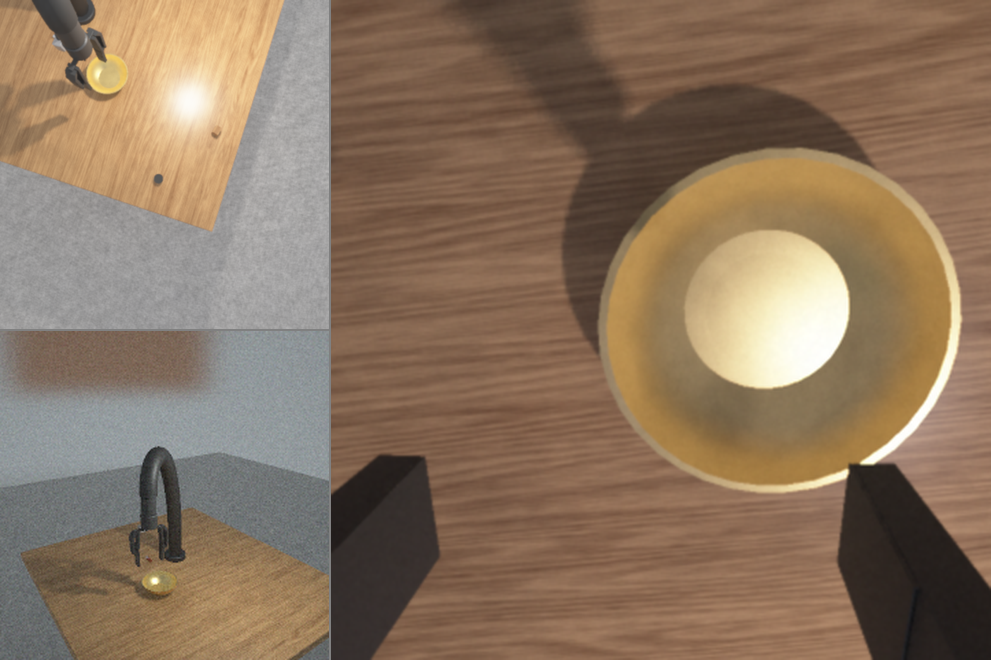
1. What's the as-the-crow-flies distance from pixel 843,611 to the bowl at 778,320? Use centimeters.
16.3
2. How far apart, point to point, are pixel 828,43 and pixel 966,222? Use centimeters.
8.7
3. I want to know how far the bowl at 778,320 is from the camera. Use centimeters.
21.1
